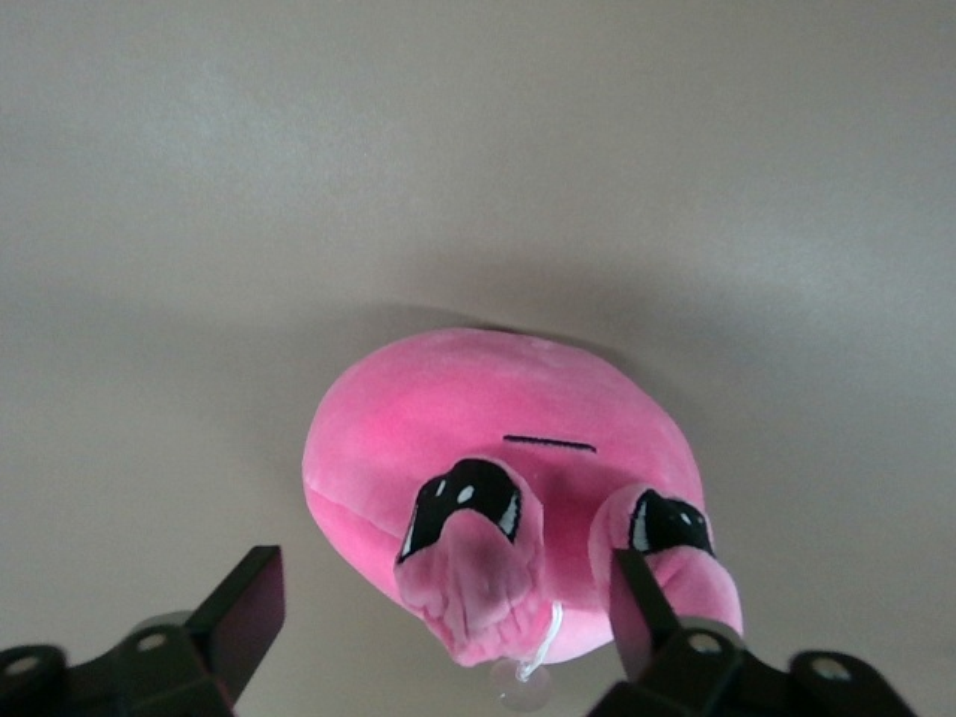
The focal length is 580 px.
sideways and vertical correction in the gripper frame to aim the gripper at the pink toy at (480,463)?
right: 9 millimeters, up: 27 millimeters
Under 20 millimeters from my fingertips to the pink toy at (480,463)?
no
